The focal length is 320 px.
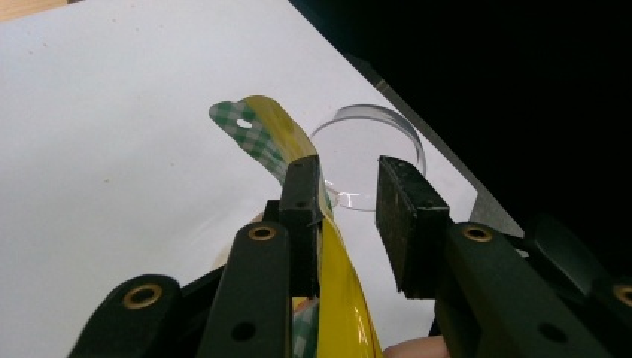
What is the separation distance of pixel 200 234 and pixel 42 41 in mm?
226

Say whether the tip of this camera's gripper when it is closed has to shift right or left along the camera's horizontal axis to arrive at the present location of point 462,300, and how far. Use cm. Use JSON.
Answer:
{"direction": "right", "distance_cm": 2.2}

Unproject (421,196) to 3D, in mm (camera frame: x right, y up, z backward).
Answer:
(28, -5, -84)

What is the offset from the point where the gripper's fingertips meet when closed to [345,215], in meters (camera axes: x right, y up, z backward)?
(0.024, -0.036, -0.255)

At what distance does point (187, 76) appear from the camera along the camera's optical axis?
34.4 centimetres

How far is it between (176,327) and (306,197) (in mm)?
41

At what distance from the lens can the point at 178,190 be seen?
29.1 cm

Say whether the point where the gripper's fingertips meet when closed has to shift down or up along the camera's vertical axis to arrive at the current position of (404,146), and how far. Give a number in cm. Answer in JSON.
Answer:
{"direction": "up", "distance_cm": 2.6}

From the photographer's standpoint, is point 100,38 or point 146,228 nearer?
point 146,228

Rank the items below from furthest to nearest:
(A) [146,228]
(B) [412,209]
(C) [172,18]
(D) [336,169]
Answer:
(C) [172,18] > (A) [146,228] > (D) [336,169] > (B) [412,209]

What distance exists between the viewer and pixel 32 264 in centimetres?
22.3

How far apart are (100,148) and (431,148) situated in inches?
16.58

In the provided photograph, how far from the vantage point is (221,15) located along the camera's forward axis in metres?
0.402

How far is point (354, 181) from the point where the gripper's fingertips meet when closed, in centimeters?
11.4

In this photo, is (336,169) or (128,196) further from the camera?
(128,196)

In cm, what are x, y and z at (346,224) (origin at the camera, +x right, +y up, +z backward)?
(3.6, -5.2, -36.4)

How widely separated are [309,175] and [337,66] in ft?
1.332

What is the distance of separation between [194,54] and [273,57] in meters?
0.100

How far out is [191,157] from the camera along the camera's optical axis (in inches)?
12.18

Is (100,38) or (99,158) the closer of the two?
(99,158)

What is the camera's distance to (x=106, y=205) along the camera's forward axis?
259mm

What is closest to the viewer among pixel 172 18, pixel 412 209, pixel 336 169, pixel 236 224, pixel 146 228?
pixel 412 209

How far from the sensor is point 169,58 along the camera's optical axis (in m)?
0.342

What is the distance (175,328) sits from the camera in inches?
2.29

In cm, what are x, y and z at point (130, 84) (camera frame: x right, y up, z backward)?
(-17.8, 9.1, -31.1)

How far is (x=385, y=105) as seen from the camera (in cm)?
48.5

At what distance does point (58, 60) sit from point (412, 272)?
35.2 centimetres
